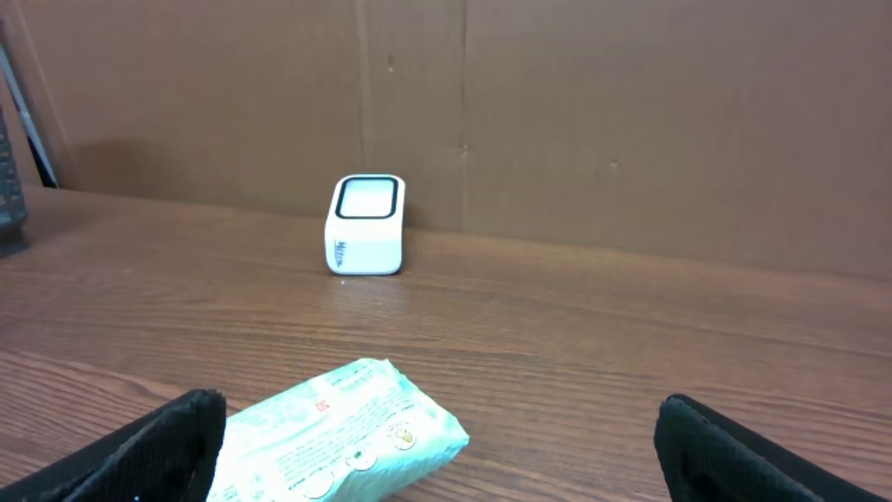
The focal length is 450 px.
Estimate the left/right move needed to align the gripper with the small white box-shaped plastic scanner. -> 9.2 centimetres left
What advance is still needed to bring the fingertips level with the small white box-shaped plastic scanner? -> 41.5 centimetres
